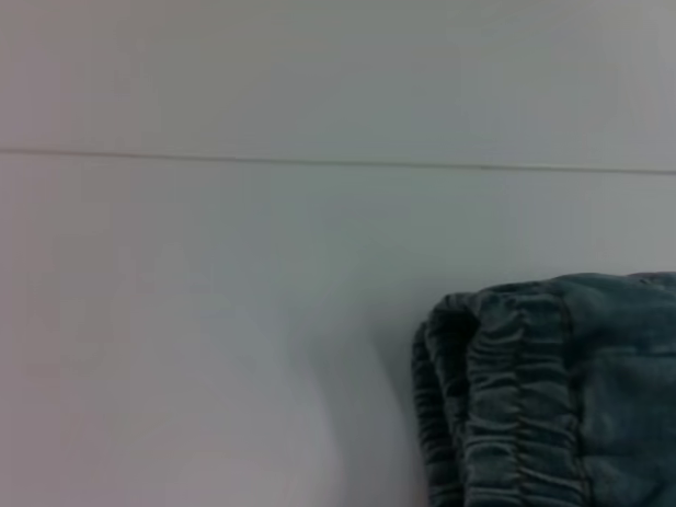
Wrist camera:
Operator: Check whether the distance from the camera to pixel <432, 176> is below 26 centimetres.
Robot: no
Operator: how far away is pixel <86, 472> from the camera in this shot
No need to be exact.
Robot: 24 centimetres
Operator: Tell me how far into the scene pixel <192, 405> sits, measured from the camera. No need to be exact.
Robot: 26 centimetres
